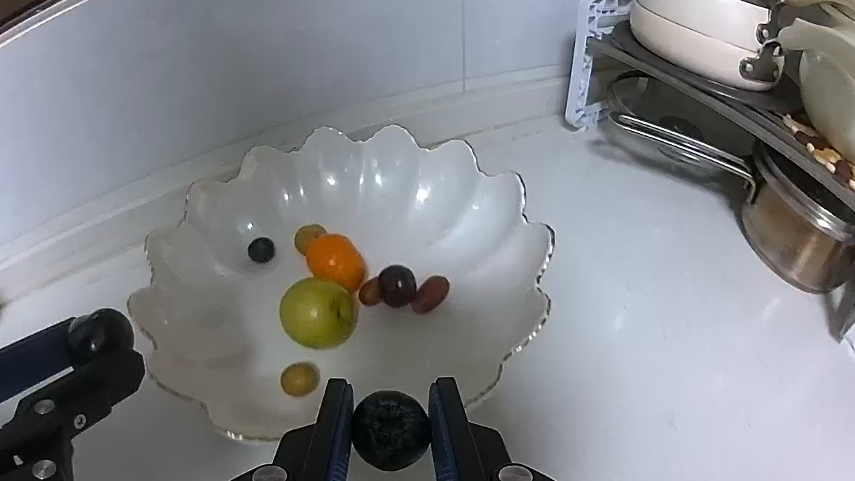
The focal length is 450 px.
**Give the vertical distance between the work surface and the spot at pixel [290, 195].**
roughly 3.7 centimeters

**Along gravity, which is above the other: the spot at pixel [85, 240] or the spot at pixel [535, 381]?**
the spot at pixel [85, 240]

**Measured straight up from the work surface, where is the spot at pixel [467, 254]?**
roughly 1.8 centimeters

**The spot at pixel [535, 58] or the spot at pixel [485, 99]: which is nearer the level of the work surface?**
the spot at pixel [485, 99]

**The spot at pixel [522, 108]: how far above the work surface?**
roughly 1.8 centimeters

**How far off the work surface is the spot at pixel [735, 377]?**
roughly 0.0 centimeters

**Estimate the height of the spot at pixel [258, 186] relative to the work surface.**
roughly 5.2 centimeters

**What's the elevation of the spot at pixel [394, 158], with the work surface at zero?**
roughly 5.2 centimeters

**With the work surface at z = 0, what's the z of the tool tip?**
roughly 14.3 centimeters

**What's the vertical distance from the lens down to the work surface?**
roughly 26.3 centimeters

